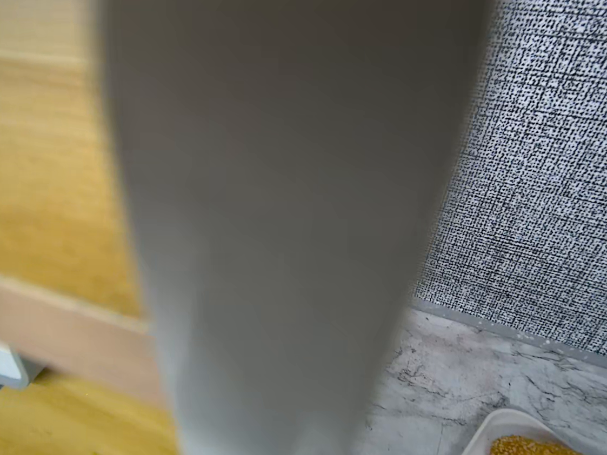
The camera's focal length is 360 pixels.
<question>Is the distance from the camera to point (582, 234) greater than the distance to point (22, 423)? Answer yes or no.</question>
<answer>yes</answer>
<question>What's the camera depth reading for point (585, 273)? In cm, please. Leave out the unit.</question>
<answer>43.1</answer>
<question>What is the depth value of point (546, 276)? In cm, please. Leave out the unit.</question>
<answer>44.6</answer>
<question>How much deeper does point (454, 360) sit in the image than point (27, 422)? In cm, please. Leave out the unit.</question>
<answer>23.6</answer>
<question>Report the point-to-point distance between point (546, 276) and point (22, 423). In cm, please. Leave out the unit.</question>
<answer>50.4</answer>
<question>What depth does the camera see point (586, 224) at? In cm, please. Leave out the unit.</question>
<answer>40.4</answer>
